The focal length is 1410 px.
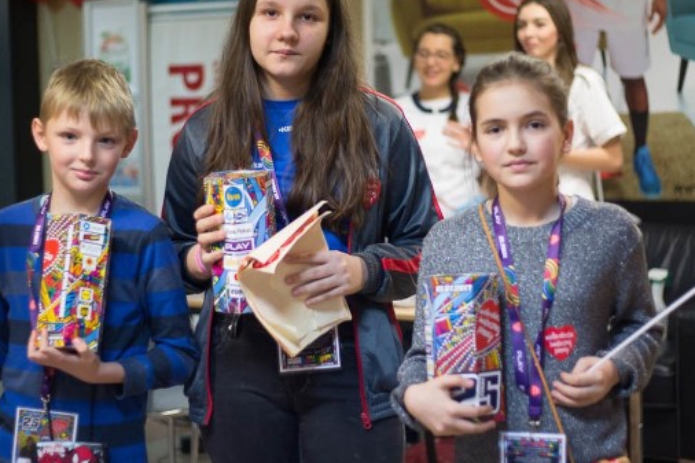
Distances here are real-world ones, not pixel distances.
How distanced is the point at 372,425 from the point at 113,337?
432mm

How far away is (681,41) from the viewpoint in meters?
5.85

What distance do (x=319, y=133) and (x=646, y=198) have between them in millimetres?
4067

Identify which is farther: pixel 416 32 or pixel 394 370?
pixel 416 32

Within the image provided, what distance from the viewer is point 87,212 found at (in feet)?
7.39

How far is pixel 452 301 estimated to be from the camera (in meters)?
1.88

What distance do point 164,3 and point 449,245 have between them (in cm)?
593

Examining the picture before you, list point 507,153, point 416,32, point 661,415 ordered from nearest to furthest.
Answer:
1. point 507,153
2. point 661,415
3. point 416,32

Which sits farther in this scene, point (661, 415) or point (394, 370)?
point (661, 415)

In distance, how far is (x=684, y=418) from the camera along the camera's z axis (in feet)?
16.5

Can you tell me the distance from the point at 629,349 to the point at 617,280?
10 cm

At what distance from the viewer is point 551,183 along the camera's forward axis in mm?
2062

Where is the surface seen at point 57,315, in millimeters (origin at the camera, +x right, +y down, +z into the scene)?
(-427, 123, 2072)

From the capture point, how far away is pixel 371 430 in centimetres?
213

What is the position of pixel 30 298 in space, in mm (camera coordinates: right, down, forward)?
(-481, 102, 2142)

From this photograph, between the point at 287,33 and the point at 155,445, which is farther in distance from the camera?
the point at 155,445

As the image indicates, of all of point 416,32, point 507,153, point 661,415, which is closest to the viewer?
point 507,153

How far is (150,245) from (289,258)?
1.04 ft

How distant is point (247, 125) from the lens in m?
2.17

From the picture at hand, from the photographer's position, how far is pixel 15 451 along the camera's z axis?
219 cm

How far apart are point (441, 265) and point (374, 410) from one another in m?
0.25

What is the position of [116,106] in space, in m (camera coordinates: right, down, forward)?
(-0.37, -0.20, 2.24)

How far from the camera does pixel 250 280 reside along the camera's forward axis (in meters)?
2.01
